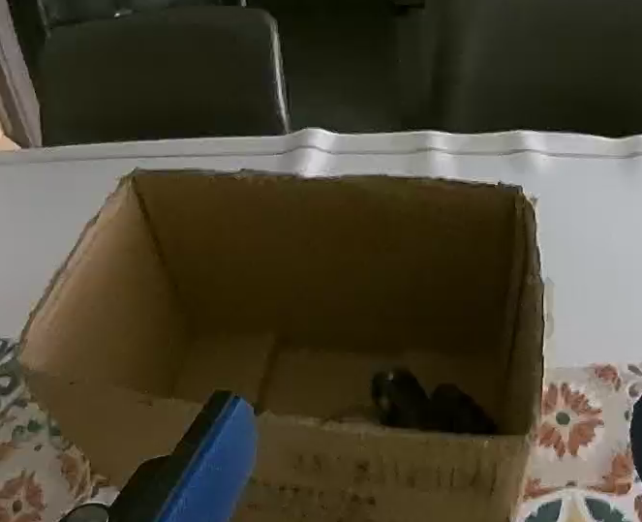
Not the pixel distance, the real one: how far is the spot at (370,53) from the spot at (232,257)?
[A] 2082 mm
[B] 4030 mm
A
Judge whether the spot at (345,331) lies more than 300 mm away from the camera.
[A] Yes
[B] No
A
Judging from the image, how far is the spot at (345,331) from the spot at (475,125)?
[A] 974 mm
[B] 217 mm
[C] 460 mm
C
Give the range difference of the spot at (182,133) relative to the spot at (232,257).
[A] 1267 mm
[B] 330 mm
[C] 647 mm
B
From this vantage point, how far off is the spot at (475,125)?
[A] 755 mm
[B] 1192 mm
A
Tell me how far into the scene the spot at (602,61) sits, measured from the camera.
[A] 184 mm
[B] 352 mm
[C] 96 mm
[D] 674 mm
D
